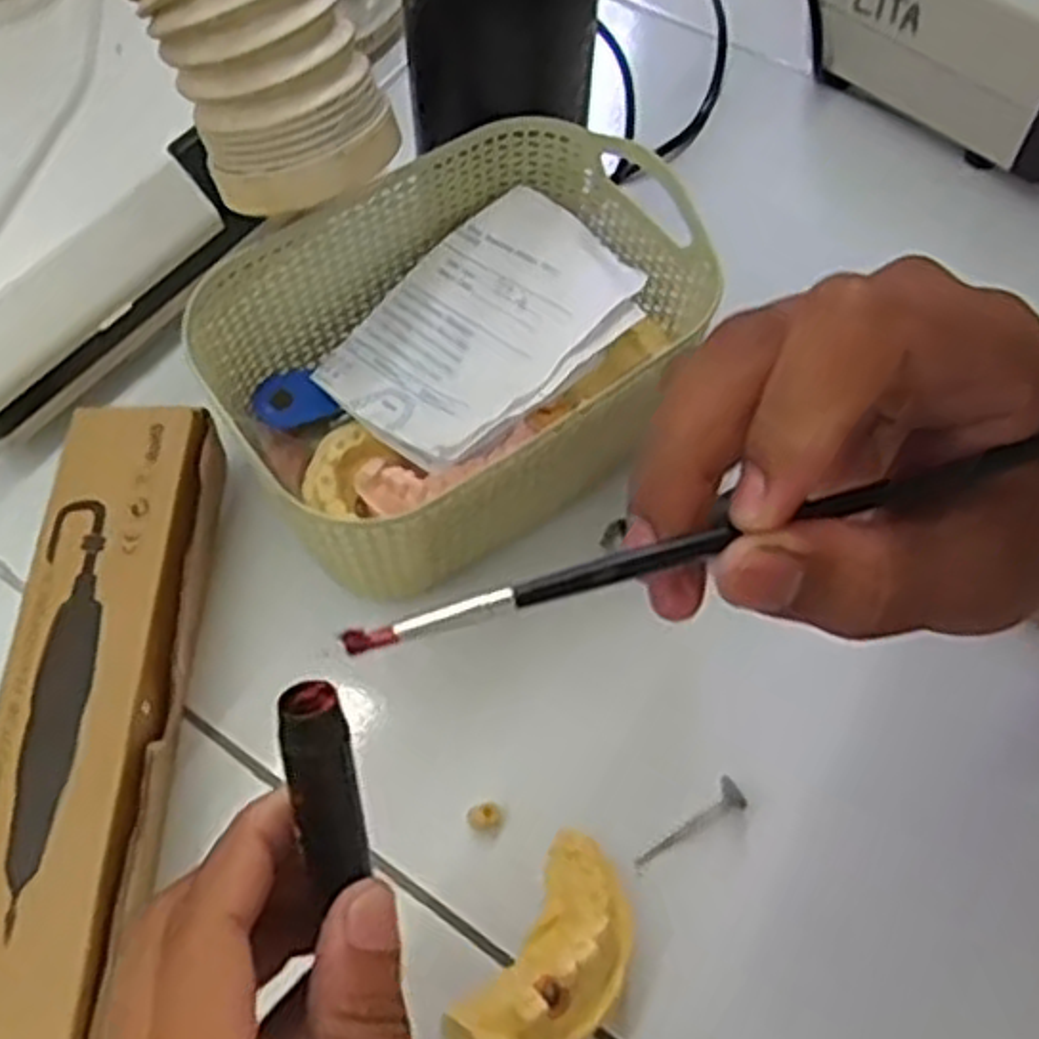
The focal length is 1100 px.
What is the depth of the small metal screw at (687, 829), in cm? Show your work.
Edge pixels: (637, 870), (733, 779)
Real size ≈ 4.2 cm
Apparent size = sqrt((733 - 637)^2 + (870 - 779)^2) = 132 px
Depth = focal length * real size / apparent size = 1100 * 4.2 / 132 = 35.0 cm
